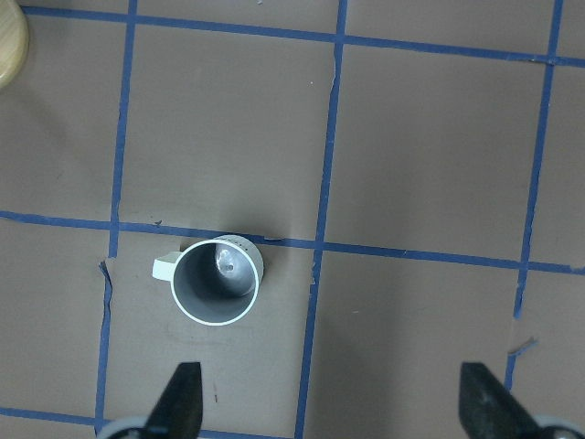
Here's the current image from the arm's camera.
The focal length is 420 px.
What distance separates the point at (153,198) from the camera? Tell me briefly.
The point at (153,198) sits 0.494 m from the camera.
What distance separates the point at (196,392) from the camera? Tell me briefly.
The point at (196,392) sits 0.139 m from the camera.
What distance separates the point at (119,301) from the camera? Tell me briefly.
The point at (119,301) sits 0.500 m from the camera.
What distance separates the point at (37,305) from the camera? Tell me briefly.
The point at (37,305) sits 0.500 m from the camera.
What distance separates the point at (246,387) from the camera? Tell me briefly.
The point at (246,387) sits 0.503 m from the camera.
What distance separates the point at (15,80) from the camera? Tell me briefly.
The point at (15,80) sits 0.487 m from the camera.
